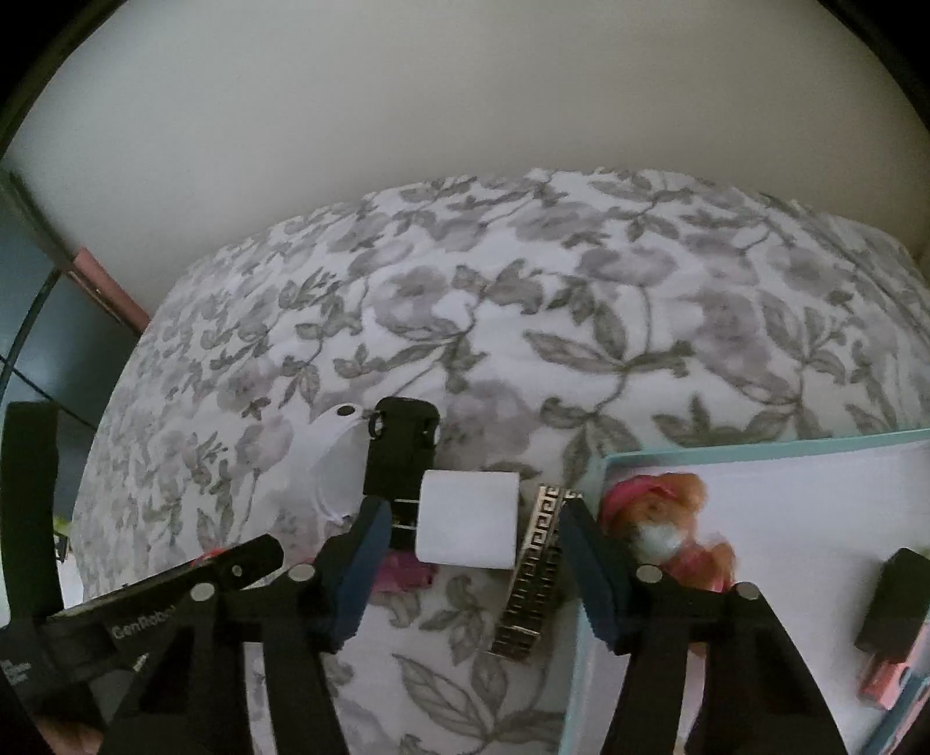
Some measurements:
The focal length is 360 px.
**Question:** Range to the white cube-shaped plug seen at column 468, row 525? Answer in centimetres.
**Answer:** ~14.0 cm.

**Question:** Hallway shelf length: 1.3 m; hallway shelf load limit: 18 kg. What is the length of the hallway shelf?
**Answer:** 1.3 m

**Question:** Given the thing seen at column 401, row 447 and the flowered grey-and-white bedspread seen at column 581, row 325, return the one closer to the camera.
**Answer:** The thing seen at column 401, row 447.

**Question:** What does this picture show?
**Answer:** It shows a black gripper above a floral cloth scattered with small objects, next to a teal-rimmed tray with a toy bear in it.

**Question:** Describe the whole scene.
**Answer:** A black gripper reaches over a grey-and-white floral cloth with several small things on it, including a white cube-shaped object, a black object and a patterned metallic strip. To the right is a white tray with a light teal rim, holding a small orange-brown toy bear and a dark object with a reddish end. A plain pale wall is behind.

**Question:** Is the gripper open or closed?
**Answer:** The gripper is open.

